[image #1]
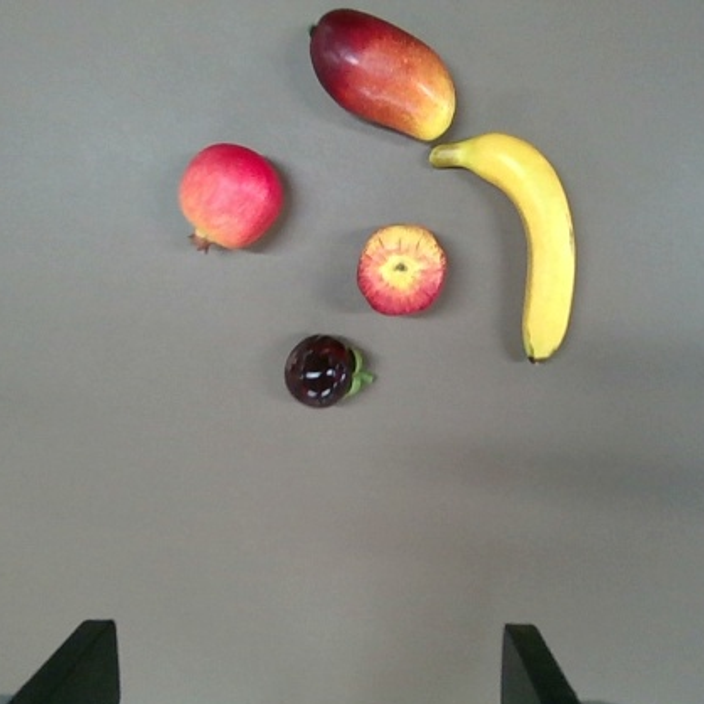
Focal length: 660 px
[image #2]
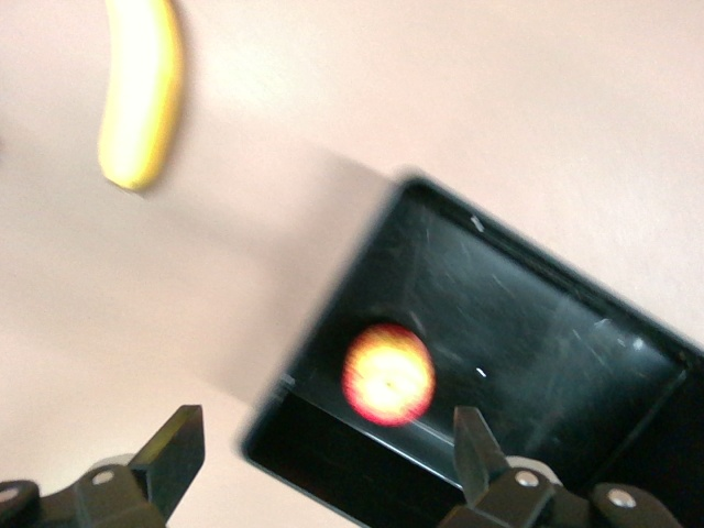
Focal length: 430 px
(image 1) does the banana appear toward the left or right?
Right

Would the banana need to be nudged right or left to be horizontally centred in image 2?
Right

